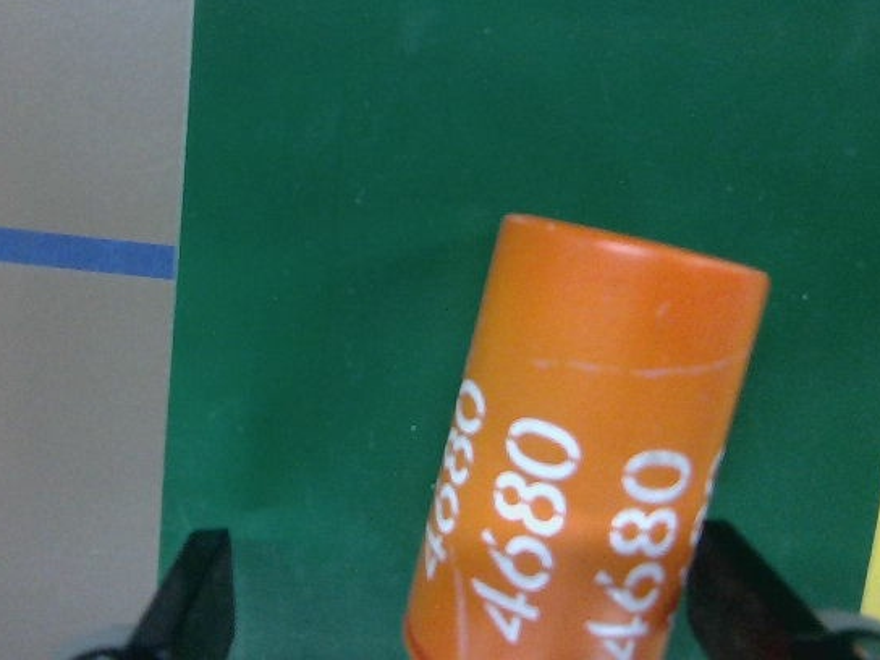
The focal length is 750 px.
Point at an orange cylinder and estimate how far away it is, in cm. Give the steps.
Pixel: (610, 351)
Edges: (452, 429), (709, 495)
Span in pixels = sqrt((709 - 452)**2 + (495 - 429)**2) = 265 px
Actual span ~ 4.4 cm
Distance from the camera = focal length * actual span / span in pixels = 750 * 4.4 / 265 = 12.5 cm
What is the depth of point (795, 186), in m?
0.151
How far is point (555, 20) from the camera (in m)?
0.147
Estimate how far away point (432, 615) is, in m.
0.132
